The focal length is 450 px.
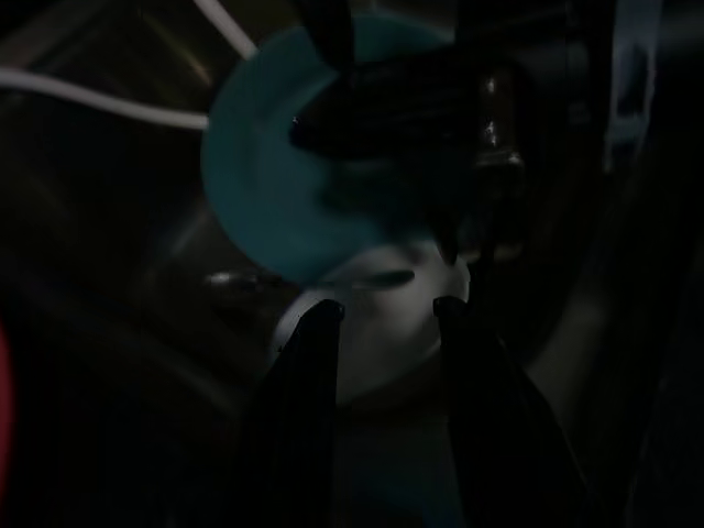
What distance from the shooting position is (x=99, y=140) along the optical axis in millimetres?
328

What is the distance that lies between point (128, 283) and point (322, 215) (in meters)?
0.165

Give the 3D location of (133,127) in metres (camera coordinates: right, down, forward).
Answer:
(-0.172, -0.105, 0.348)

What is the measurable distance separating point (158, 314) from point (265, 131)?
17.0 cm

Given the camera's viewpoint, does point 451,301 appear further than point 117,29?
No

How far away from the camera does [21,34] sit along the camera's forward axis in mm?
300

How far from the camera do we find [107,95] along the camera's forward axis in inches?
13.08

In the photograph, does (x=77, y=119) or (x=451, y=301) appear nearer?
(x=451, y=301)

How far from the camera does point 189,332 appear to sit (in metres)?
0.346

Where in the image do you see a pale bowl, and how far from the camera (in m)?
[380, 334], 0.301 m

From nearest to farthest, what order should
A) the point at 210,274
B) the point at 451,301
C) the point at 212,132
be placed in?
the point at 451,301
the point at 212,132
the point at 210,274

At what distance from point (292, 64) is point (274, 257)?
0.135 meters

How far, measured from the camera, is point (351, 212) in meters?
0.348

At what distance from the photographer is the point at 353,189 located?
34.0 cm

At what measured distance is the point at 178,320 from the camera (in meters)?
0.351

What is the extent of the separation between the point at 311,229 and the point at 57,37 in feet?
0.728

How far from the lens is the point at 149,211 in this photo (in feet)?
1.219

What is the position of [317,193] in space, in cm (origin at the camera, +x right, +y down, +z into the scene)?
(-2.8, -5.1, 33.6)
